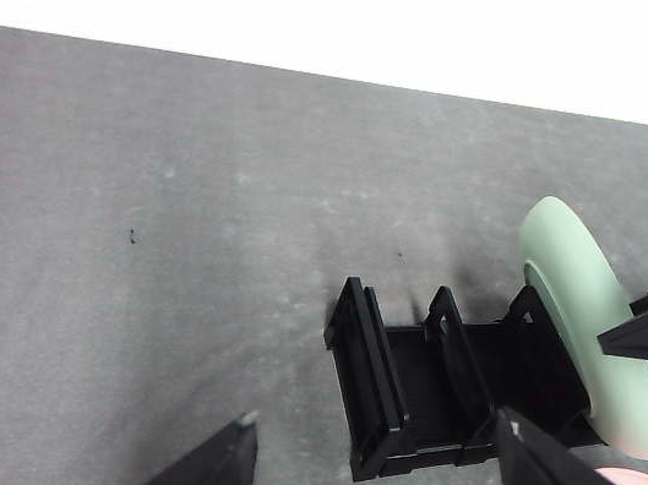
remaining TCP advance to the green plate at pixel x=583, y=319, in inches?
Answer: approximately 8.1 inches
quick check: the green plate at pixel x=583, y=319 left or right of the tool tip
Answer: right
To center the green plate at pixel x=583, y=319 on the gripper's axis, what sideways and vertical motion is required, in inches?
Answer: right 4.8 inches, then down 2.4 inches
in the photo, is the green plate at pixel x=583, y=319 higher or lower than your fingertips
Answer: higher
